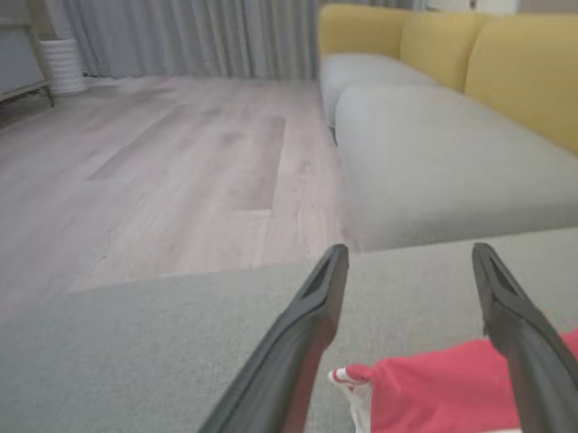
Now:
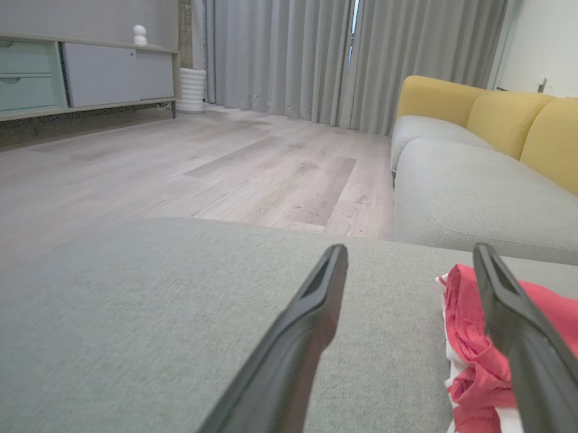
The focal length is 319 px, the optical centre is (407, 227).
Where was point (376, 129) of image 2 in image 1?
[300, 73]
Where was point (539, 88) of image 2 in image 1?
[471, 3]
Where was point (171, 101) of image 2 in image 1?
[42, 86]
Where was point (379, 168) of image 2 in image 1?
[314, 123]
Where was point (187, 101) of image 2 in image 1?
[64, 81]
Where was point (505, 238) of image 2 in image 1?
[476, 206]
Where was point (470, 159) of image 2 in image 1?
[416, 106]
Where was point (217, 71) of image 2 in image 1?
[90, 35]
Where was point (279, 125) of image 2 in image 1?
[185, 89]
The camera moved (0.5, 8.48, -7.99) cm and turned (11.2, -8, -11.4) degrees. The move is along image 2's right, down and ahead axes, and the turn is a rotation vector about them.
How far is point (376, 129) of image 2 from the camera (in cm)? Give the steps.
Same point in image 1: (300, 73)
Lens distortion: small
Without the rotation = (300, 73) rotated by (-11.2, 8, 11.4) degrees = (376, 135)
Shift in y = 135 - 129 = 6 px, too small to triangulate
Estimated depth ≈ 359.5 cm
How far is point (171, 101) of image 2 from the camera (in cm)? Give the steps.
Same point in image 1: (42, 86)
Lens distortion: too large to triangulate
Estimated depth ≈ 236.0 cm
